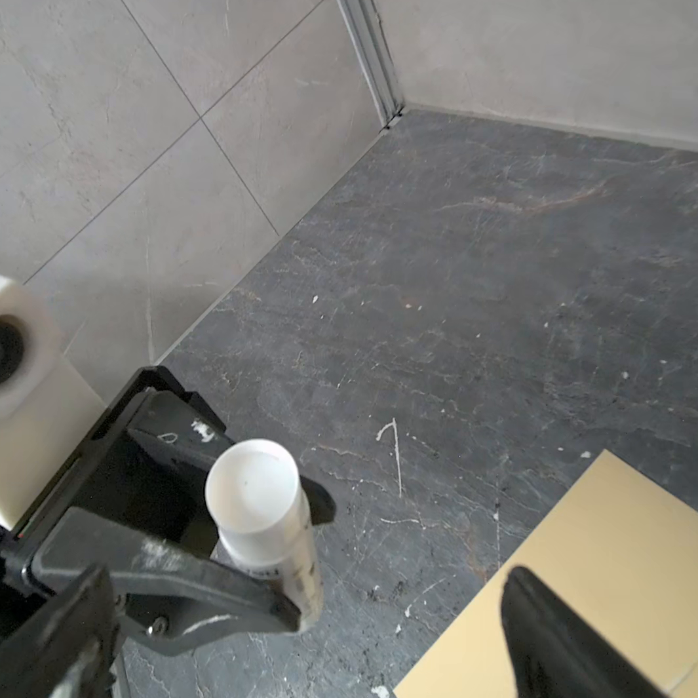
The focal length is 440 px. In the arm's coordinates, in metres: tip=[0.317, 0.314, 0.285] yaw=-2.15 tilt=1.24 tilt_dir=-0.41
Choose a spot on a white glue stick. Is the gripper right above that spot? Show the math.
White glue stick: pixel (255, 497)
Going straight down, the gripper lands at: (494, 692)
Error right in the image ≈ -0.013 m
Error up in the image ≈ 0.020 m
Image right, in the arm's axes = (cos(yaw), sin(yaw)) = (cos(-2.15), sin(-2.15)) = (-0.547, -0.837)
Image up, in the arm's axes = (-sin(yaw), cos(yaw)) = (0.837, -0.547)
Move = error right · image right + error up · image up = -0.013 · (-0.547, -0.837) + 0.020 · (0.837, -0.547) = (0.024, 0.000) m
Goal = tip + move = (0.317, 0.314) + (0.024, 0.000) = (0.341, 0.314) m
Distance to move = √(0.024² + 0.000²) = 0.024 m
Lined up (within 0.02 m)? 0.024 ≥ 0.02, so no
